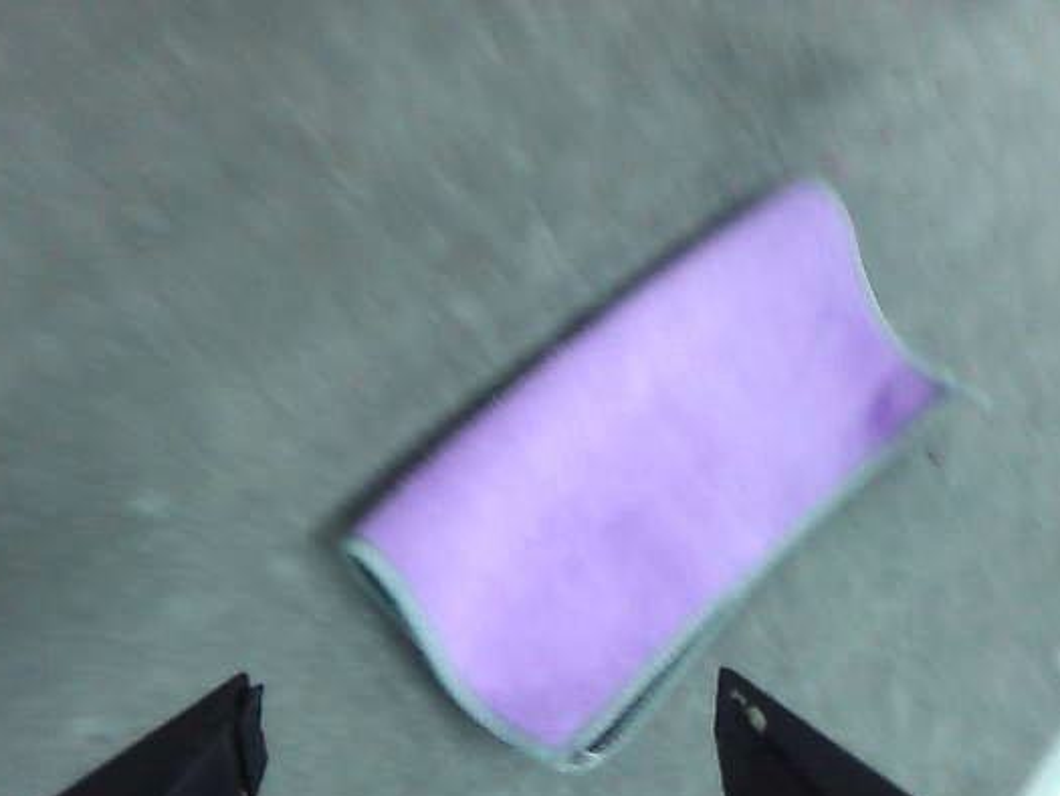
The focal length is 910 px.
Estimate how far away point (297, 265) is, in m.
0.318
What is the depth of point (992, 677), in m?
0.401
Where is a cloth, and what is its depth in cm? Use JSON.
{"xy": [556, 556], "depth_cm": 31.5}
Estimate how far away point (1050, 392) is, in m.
0.451
